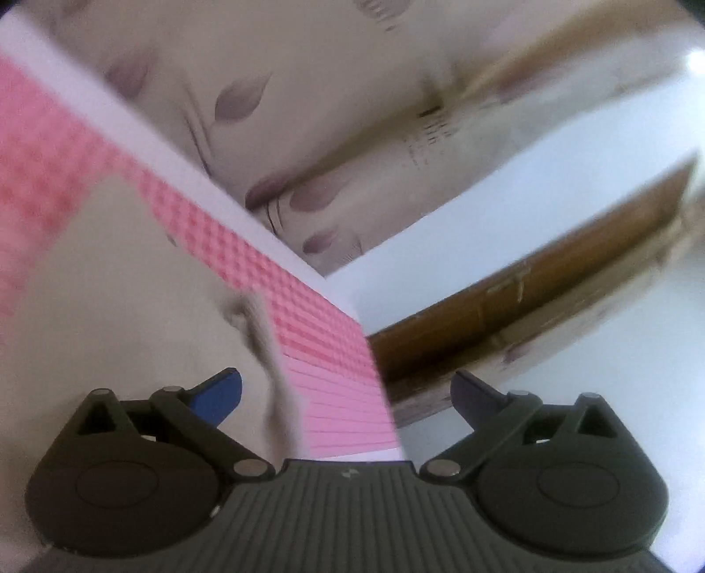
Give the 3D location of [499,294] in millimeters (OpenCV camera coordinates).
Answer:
(507, 6, 1018)

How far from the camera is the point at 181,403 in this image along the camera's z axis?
8.3 centimetres

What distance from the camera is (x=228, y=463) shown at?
0.193ft

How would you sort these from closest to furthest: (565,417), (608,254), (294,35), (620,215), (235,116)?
(565,417) < (294,35) < (235,116) < (620,215) < (608,254)

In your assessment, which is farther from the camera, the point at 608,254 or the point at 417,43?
the point at 608,254

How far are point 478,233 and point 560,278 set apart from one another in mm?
620

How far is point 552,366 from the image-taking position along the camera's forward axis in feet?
4.650

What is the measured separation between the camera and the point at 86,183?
0.191 m

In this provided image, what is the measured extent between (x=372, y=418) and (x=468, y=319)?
743 millimetres

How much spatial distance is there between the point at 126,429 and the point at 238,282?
0.968 ft

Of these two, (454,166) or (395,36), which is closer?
(395,36)

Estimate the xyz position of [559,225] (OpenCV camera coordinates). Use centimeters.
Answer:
(60.3, -19.0, 77.7)

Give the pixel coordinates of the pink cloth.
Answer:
(335,353)

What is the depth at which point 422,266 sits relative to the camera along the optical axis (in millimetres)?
770

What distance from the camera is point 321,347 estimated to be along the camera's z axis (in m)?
0.462

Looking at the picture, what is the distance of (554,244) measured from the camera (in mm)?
851

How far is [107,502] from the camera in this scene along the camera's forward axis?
0.120ft

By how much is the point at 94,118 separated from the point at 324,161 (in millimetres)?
326
